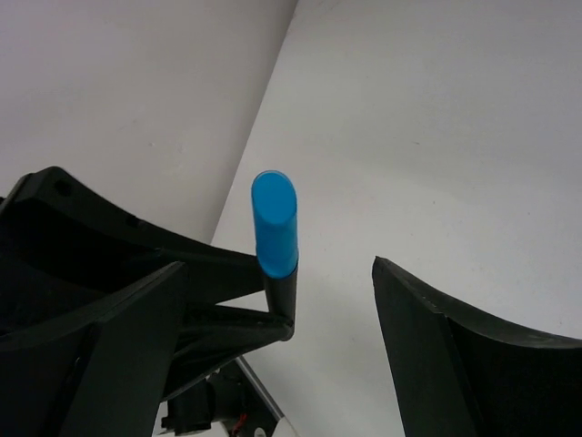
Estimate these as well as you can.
**Question:** What's the range from the camera to the spot at (73, 308)? Tell me briefly.
**Answer:** Close to 134 millimetres.

**Question:** Compute the depth of the spot at (484, 220) in camera coordinates. Tell me briefly.
**Answer:** Close to 357 millimetres.

**Question:** In this picture, how far from the camera is the spot at (228, 33)? Tell me briefly.
**Answer:** 681 millimetres from the camera.

**Question:** Would the spot at (479, 218) be farther from the viewpoint than the spot at (126, 87)?
**Answer:** No

**Question:** Quick check: how far is the spot at (228, 33) from the spot at (243, 54)? Tell me briefly.
**Answer:** 46 millimetres

**Question:** Which one is deeper in the image, the spot at (243, 54) or the spot at (396, 415)? Tell me briefly.
**Answer:** The spot at (243, 54) is further.

